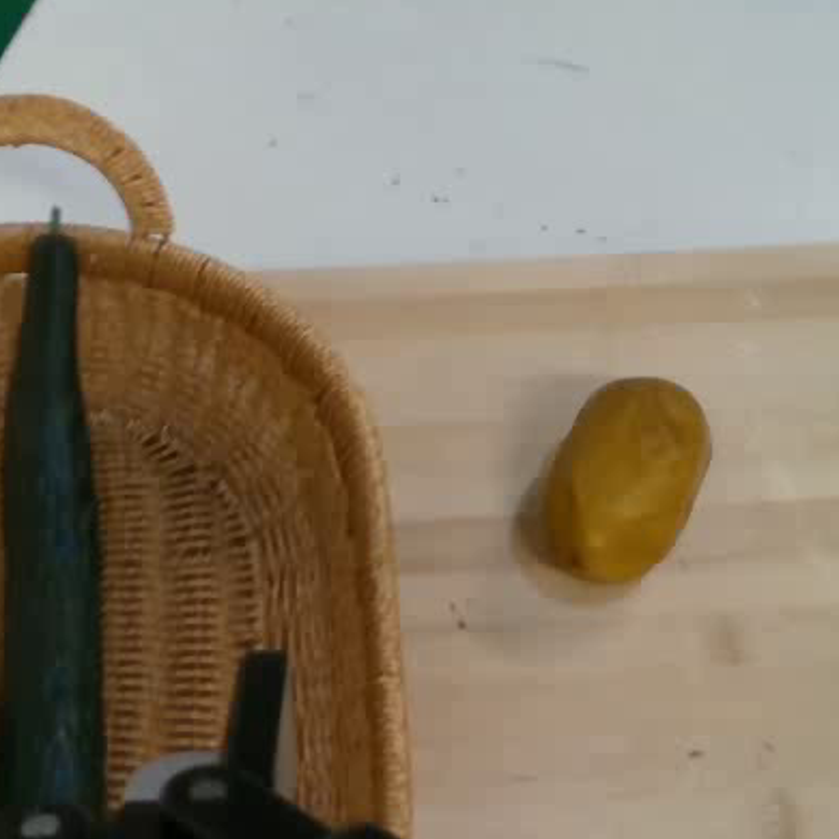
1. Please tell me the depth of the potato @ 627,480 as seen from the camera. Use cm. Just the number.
49.8
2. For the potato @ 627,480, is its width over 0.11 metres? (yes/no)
No
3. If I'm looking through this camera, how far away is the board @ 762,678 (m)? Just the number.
0.516
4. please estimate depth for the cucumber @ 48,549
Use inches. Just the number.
17.9
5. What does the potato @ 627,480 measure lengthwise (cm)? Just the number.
8.9
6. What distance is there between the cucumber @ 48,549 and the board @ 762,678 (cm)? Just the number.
28.1
